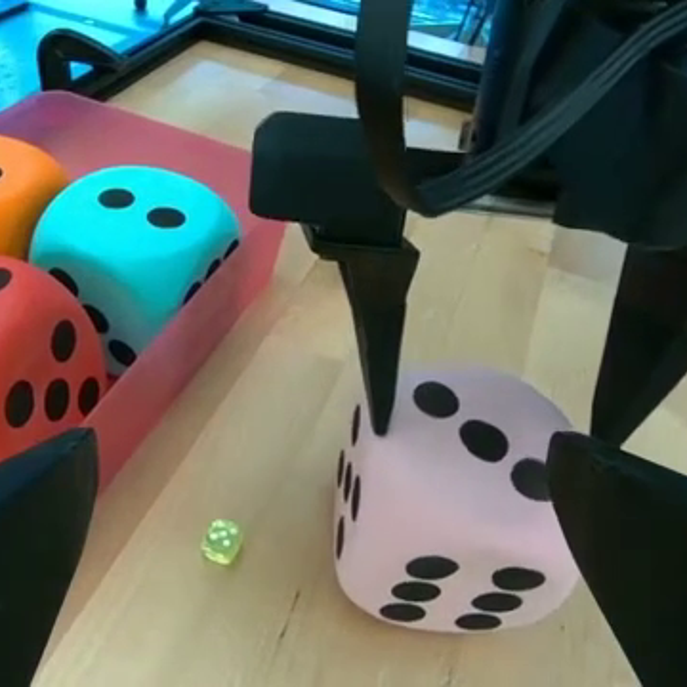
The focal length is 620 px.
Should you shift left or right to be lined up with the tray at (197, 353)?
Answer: left
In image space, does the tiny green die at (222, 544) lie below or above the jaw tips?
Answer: Below
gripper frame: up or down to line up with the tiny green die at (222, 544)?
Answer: down
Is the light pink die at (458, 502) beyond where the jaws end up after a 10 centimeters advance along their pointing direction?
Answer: No
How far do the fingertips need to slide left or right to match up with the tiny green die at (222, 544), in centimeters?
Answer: 2.6 left
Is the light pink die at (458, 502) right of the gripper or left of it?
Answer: right
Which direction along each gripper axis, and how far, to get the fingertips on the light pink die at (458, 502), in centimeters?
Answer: 5.4 right, 5.9 down and 7.5 forward
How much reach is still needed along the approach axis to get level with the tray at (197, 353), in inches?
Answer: 7.8
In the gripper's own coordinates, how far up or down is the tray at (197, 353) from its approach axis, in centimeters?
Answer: 5.4 down
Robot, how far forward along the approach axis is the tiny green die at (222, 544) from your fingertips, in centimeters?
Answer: 12.1
